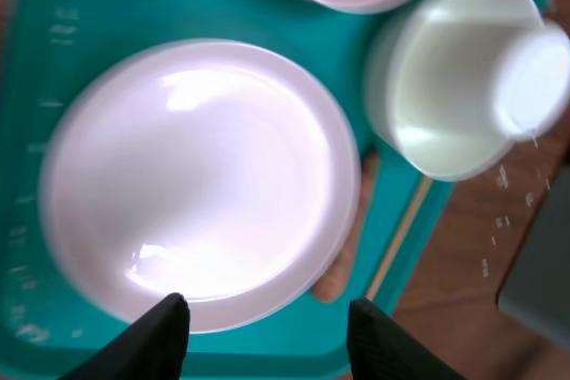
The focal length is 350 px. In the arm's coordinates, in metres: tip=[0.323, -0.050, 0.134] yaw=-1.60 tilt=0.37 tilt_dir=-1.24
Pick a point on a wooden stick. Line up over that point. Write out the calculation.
Wooden stick: pixel (410, 217)
Going straight down, the gripper lands at: (193, 174)
Error right in the picture ≈ 0.178 m
Error up in the picture ≈ -0.055 m
Picture right, in the arm's axes = (cos(yaw), sin(yaw)) = (cos(-1.60), sin(-1.60)) = (-0.029, -1.000)
Picture up, in the arm's axes = (-sin(yaw), cos(yaw)) = (1.000, -0.029)
Move = error right × picture right + error up × picture up = 0.178 × (-0.029, -1.000) + (-0.055) × (1.000, -0.029) = (-0.060, -0.176) m
Target = tip + move = (0.323, -0.050) + (-0.060, -0.176) = (0.263, -0.226) m
Length of the move = √((-0.060)² + (-0.176)²) = 0.186 m
Lined up already (within 0.02 m)? 0.186 ≥ 0.02, so no
